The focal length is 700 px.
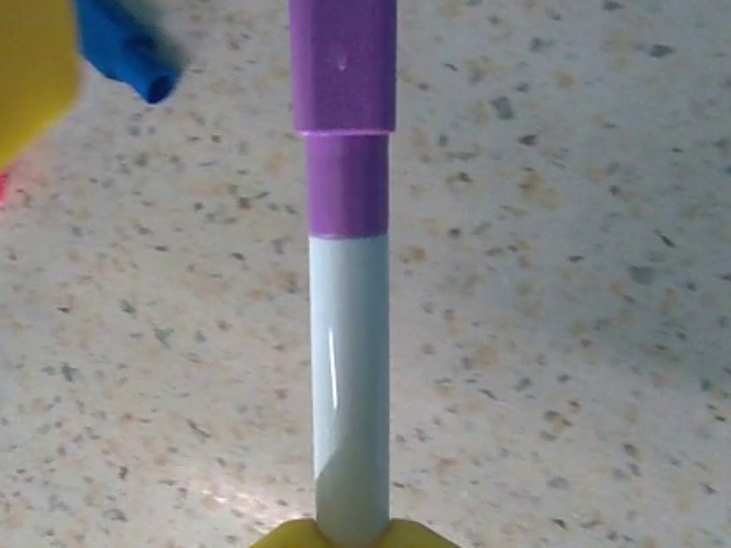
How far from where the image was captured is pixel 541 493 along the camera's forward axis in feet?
0.446

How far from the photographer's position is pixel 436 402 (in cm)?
14.2

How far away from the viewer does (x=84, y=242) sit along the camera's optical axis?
17.0 centimetres

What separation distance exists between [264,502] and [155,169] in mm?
81

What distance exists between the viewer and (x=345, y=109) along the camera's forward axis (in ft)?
0.230

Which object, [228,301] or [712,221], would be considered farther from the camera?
[228,301]

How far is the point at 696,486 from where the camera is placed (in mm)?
126

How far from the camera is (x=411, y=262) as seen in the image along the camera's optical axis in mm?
142

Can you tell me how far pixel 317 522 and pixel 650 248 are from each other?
3.11 inches

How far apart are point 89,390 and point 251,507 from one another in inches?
2.04

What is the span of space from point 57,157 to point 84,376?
0.055m

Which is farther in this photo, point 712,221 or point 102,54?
point 102,54

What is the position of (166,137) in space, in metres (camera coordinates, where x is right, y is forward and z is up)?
(-0.046, 0.160, 0.031)

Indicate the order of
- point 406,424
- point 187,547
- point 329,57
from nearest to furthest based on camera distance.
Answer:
1. point 329,57
2. point 406,424
3. point 187,547

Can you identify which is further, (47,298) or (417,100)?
(47,298)

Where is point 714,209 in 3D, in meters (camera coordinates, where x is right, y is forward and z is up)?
(0.061, 0.122, 0.011)

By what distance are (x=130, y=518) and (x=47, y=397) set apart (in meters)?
0.039

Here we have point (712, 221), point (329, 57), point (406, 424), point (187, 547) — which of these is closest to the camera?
point (329, 57)

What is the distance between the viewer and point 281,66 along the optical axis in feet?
0.488

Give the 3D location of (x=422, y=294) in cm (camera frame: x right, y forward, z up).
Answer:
(1.1, 14.2, -0.4)

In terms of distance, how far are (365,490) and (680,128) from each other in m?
0.086

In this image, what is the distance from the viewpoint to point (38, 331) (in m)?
0.178

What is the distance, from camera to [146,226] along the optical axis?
163mm
